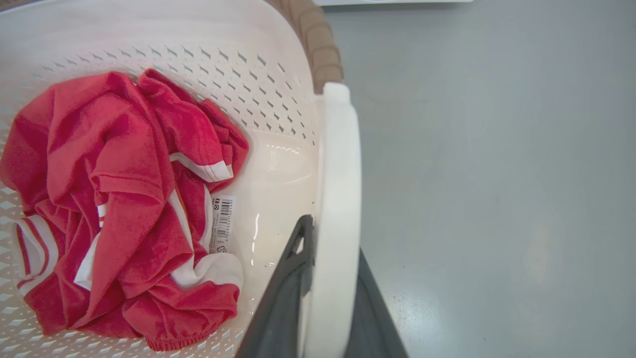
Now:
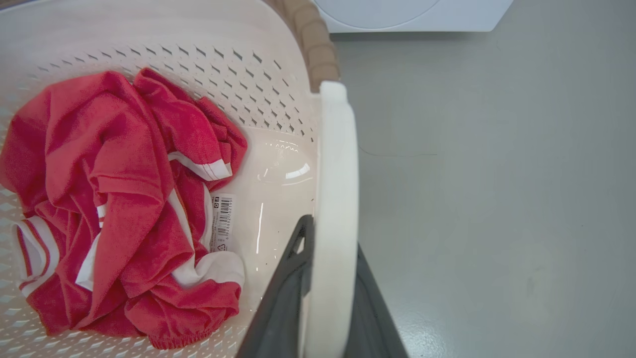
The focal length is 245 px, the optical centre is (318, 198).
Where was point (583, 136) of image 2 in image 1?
[579, 142]
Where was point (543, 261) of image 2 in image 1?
[537, 257]
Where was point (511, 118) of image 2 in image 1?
[510, 124]
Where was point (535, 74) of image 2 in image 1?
[535, 83]
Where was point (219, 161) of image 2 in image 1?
moved
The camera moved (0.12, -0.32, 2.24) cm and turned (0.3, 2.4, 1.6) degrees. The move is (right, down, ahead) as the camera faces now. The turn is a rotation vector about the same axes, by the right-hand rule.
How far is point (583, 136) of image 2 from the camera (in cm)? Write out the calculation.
Same point in image 1: (579, 142)
Lens distortion: too large to triangulate
Depth by eye ≈ 18.6 cm
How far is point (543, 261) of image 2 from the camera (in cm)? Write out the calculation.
Same point in image 1: (537, 257)
Lens distortion: too large to triangulate
Depth by eye ≈ 18.8 cm
